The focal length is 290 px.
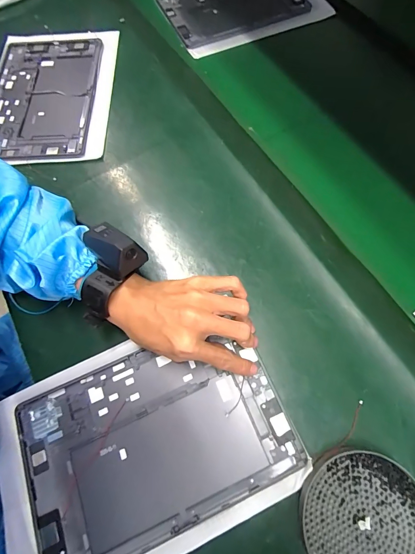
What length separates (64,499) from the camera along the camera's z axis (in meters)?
0.29

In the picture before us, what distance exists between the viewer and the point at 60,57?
1.660 feet

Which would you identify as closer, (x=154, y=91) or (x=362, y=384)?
(x=362, y=384)

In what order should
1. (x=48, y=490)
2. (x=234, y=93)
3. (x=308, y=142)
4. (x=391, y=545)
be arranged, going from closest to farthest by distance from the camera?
(x=391, y=545) < (x=48, y=490) < (x=308, y=142) < (x=234, y=93)

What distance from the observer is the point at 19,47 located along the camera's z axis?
517 mm

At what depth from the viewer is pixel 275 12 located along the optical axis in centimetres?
51.6

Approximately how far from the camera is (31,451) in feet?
1.02

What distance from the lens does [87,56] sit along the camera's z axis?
501 millimetres

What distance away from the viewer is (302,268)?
0.35 m

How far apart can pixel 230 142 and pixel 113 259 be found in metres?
0.26

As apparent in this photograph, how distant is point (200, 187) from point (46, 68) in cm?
36.9

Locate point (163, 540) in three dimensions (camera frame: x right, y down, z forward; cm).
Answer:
(-3.9, 23.5, 27.6)

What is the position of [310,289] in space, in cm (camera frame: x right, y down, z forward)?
(12.1, 1.4, 34.1)

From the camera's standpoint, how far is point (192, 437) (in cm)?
30.4

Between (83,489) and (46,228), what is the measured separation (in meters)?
0.26

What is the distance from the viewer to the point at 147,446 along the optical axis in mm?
307

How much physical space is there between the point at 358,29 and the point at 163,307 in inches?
24.49

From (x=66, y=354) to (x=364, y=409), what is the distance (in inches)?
12.79

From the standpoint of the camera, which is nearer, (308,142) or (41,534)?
(41,534)

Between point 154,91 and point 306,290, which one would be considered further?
point 154,91

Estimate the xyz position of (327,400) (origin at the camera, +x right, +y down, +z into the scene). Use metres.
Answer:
(0.126, 0.127, 0.307)

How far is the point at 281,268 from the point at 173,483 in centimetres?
24.9

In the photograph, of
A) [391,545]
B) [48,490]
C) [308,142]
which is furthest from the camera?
[308,142]
